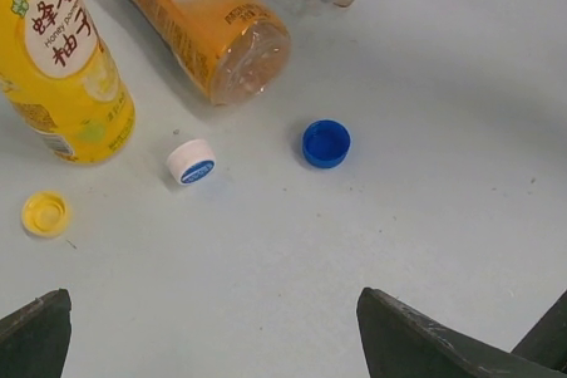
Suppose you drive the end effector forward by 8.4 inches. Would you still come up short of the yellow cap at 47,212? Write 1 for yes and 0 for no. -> 0
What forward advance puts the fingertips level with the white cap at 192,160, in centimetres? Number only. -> 15.3
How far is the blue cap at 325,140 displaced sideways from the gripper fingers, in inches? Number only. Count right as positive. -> +2.8
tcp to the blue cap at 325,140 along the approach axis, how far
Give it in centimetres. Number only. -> 17.7
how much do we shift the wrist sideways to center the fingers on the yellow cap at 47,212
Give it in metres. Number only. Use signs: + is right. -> -0.115
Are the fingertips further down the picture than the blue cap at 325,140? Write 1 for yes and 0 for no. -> 1
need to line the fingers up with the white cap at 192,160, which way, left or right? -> left
